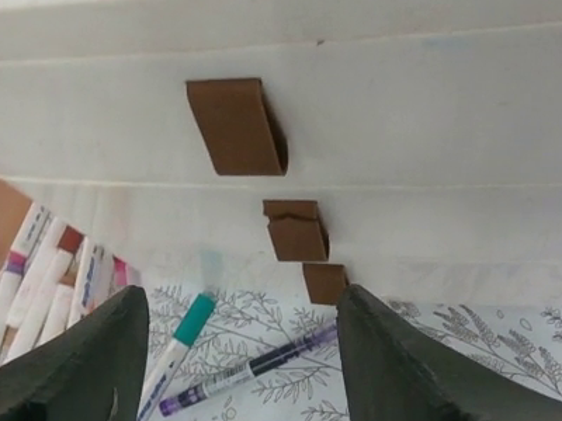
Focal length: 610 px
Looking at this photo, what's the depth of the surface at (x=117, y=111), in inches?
The surface at (x=117, y=111) sits about 7 in away.

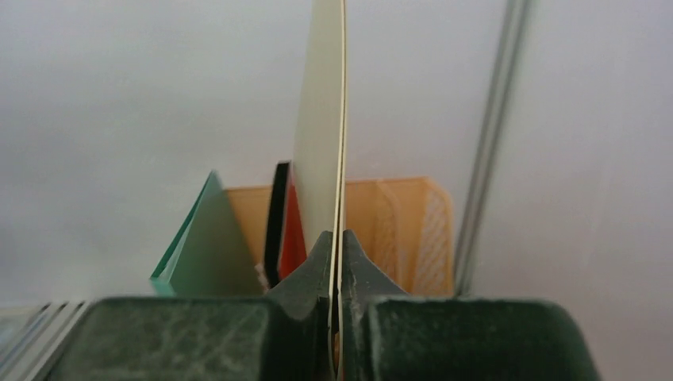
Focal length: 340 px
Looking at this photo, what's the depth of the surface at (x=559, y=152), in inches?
The surface at (x=559, y=152) sits about 18 in away.

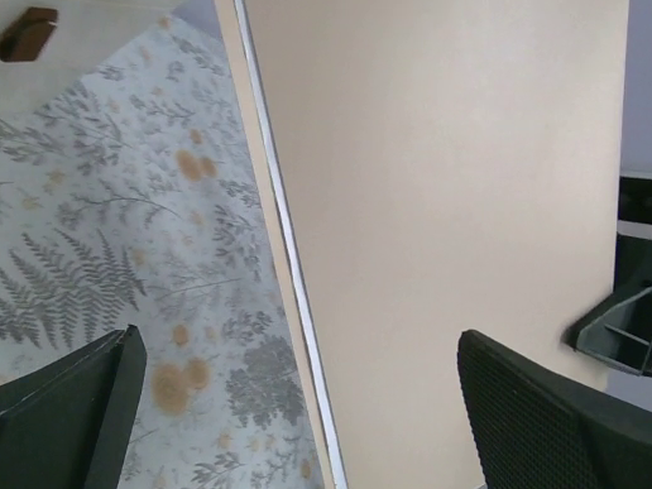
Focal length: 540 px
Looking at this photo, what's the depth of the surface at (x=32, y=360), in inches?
The surface at (x=32, y=360) sits about 14 in away.

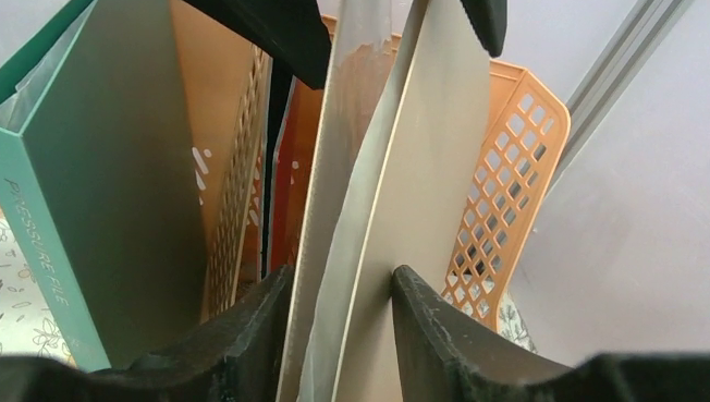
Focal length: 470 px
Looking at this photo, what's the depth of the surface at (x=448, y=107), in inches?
The surface at (x=448, y=107) sits about 7 in away.

